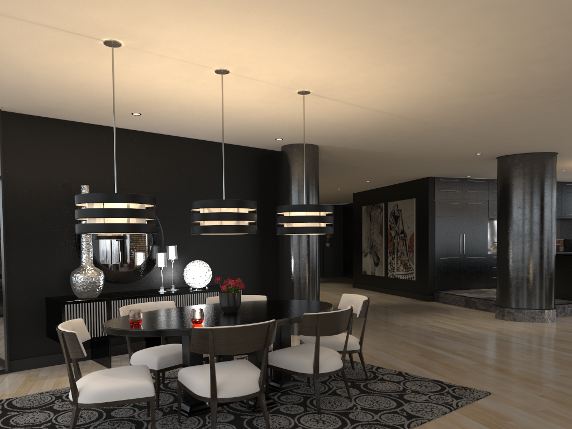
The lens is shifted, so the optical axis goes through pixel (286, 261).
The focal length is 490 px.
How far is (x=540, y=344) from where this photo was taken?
6297 millimetres

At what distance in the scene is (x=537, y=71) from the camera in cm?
409

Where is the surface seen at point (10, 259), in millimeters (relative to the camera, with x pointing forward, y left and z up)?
(5183, 2898, 24)

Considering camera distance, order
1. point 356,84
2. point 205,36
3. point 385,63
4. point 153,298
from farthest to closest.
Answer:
point 153,298 → point 356,84 → point 385,63 → point 205,36

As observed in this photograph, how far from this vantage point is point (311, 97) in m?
4.75

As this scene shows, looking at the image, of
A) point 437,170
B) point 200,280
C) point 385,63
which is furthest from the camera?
point 437,170

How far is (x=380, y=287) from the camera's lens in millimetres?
12842

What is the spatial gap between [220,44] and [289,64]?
0.63 metres

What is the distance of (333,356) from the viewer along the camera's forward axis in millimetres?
4032

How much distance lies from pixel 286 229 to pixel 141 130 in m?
2.77

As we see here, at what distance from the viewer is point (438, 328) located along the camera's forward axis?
296 inches

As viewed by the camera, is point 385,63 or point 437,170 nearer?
point 385,63

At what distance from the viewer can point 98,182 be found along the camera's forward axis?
576cm

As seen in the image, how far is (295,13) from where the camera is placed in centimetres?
300

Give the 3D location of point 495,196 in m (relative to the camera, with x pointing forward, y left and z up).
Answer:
(11.29, -4.80, 1.50)

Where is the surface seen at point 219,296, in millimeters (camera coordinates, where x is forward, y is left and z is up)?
(4055, 544, -289)

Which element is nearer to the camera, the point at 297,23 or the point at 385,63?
the point at 297,23

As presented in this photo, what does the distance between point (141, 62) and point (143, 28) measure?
63 cm

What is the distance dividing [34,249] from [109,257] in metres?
0.81

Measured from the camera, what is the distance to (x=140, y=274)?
609 centimetres

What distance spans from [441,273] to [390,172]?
2.58 m

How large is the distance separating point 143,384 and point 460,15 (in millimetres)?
3080

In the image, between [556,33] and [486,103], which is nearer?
[556,33]
